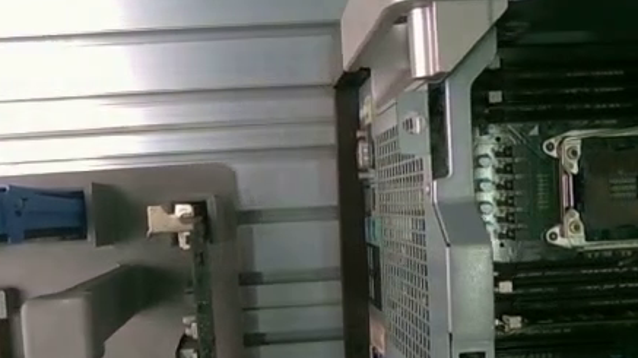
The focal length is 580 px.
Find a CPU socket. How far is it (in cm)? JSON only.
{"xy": [624, 177], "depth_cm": 35.8}
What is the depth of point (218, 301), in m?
0.37
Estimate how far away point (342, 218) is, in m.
0.36
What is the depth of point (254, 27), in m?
0.37
